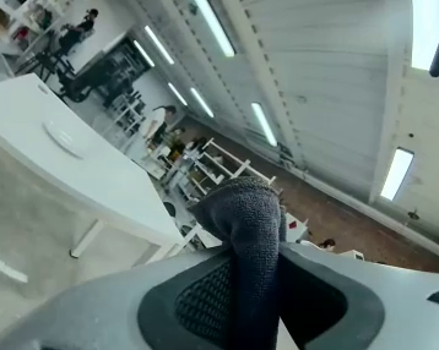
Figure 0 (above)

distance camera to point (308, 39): 177 cm
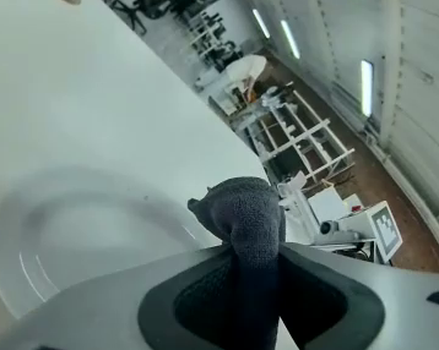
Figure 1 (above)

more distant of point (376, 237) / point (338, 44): Point (338, 44)
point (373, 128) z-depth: 322 cm
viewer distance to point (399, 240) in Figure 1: 18 cm
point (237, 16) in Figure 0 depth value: 215 cm
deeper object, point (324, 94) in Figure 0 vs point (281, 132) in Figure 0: Point (281, 132) in Figure 0
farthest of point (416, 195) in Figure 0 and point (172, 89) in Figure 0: Point (172, 89) in Figure 0
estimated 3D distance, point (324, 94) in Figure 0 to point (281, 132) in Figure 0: 194 cm
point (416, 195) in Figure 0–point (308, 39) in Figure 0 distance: 306 cm
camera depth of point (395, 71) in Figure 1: 175 cm
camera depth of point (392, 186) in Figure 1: 301 cm
